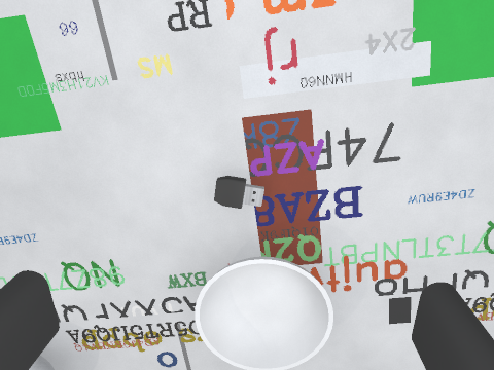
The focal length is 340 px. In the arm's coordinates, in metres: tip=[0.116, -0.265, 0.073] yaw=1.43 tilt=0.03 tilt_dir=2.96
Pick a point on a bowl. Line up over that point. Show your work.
Bowl: pixel (263, 315)
Going straight down, the gripper lands at: (254, 175)
Offset right in the picture ≈ 0.008 m
Offset up in the picture ≈ -0.103 m
Picture right, in the arm's axes = (cos(yaw), sin(yaw)) = (cos(1.43), sin(1.43)) = (0.140, 0.990)
Picture up, in the arm's axes = (-sin(yaw), cos(yaw)) = (-0.990, 0.140)
Move = offset right × picture right + offset up × picture up = 0.008 × (0.140, 0.990) + (-0.103) × (-0.990, 0.140) = (0.103, -0.007) m
Goal = tip + move = (0.116, -0.265) + (0.103, -0.007) = (0.219, -0.272) m
Distance to move = √(0.103² + (-0.007)²) = 0.103 m
Already lined up (within 0.02 m)? 0.103 ≥ 0.02, so no
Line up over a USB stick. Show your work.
USB stick: pixel (237, 192)
Going straight down, the gripper lands at: (254, 175)
Offset right in the picture ≈ -0.010 m
Offset up in the picture ≈ -0.009 m
Picture right, in the arm's axes = (cos(yaw), sin(yaw)) = (cos(1.43), sin(1.43)) = (0.140, 0.990)
Picture up, in the arm's axes = (-sin(yaw), cos(yaw)) = (-0.990, 0.140)
Move = offset right × picture right + offset up × picture up = -0.010 × (0.140, 0.990) + (-0.009) × (-0.990, 0.140) = (0.008, -0.011) m
Goal = tip + move = (0.116, -0.265) + (0.008, -0.011) = (0.124, -0.276) m
Distance to move = √(0.008² + (-0.011)²) = 0.014 m
Already lined up (within 0.02 m)? 0.014 < 0.02, so yes
